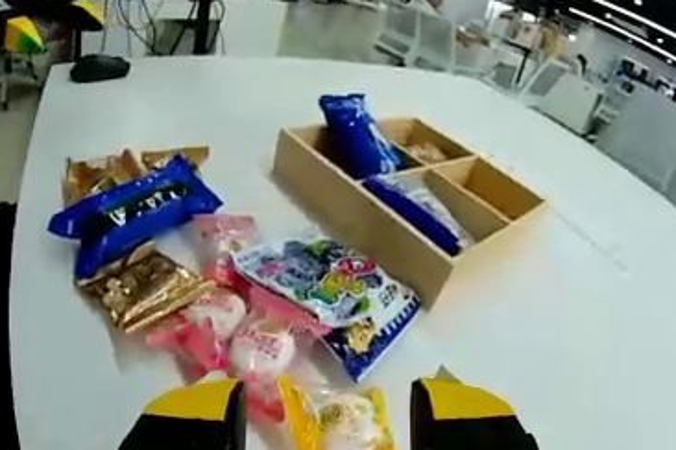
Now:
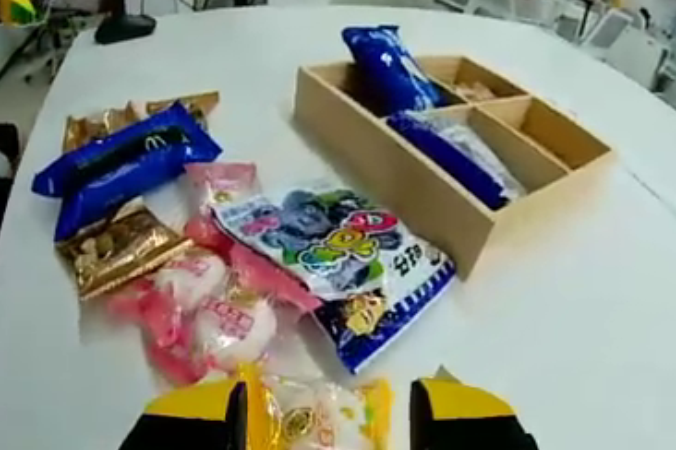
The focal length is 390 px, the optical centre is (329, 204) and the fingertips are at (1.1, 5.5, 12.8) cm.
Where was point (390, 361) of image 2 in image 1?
[380, 374]
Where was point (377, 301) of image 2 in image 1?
[369, 327]
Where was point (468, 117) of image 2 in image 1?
[425, 178]
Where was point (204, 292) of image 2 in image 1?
[235, 324]
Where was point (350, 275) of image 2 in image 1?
[348, 308]
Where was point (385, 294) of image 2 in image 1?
[374, 321]
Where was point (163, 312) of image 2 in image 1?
[204, 341]
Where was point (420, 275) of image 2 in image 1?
[396, 307]
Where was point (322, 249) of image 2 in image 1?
[323, 288]
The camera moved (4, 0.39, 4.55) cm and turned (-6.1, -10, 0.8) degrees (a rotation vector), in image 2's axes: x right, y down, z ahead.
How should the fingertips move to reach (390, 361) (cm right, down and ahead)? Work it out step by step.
In image 1: (380, 374)
Lens distortion: small
Without the rotation = (380, 374) rotated by (6.1, 10, -0.8) degrees = (450, 331)
Parallax in x = 450 - 390 = 60 px
Pixels from centre = 450 - 329 = 121 px
Depth = (focal length * move right - pixels from centre * move ahead) / parallax = (390 * 4 - 121 * 4.55) / 60 = (1560 - 550.55) / 60 = 1009.45 / 60 = 16.8 cm
Right of the camera ~ 2.8 cm
Down from the camera ~ 7.2 cm
Offset = (right, down, depth) - fingertips = (2.8, 7.2, 16.8) - (1.1, 5.5, 12.8) = (1.7, 1.7, 4.0) cm
Between the fingers? no
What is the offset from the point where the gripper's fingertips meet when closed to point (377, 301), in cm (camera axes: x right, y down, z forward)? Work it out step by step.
In image 1: (369, 327)
Lens distortion: small
Without the rotation = (369, 327) rotated by (6.1, 10, -0.8) degrees = (439, 285)
Parallax in x = 439 - 377 = 62 px
Pixels from centre = 439 - 329 = 110 px
Depth = (focal length * move right - pixels from centre * move ahead) / parallax = (390 * 4 - 110 * 4.55) / 62 = (1560 - 500.5) / 62 = 1059.5 / 62 = 17.1 cm
Right of the camera ~ 2.2 cm
Down from the camera ~ 4.4 cm
Offset = (right, down, depth) - fingertips = (2.2, 4.4, 17.1) - (1.1, 5.5, 12.8) = (1.1, -1.1, 4.3) cm
Between the fingers? no
